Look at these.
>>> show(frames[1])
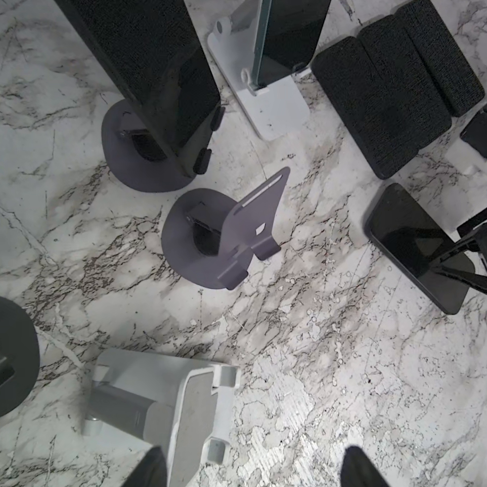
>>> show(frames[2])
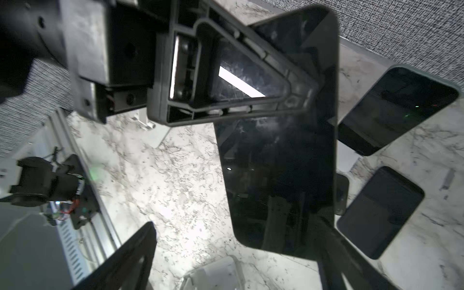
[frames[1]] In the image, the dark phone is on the left.
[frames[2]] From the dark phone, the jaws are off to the left as seen in the photo.
